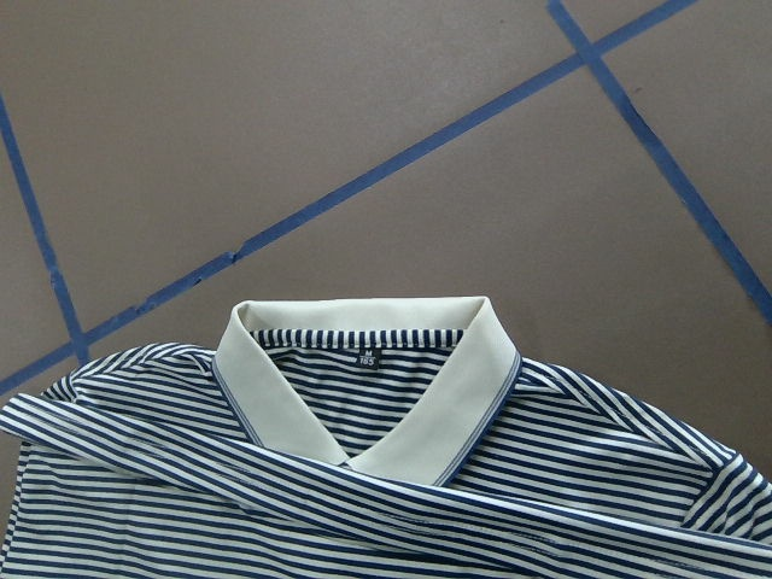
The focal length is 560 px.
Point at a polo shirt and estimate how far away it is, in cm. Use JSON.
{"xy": [352, 437], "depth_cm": 33.4}
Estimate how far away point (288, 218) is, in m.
0.376
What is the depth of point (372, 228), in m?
0.363
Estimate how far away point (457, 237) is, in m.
0.350
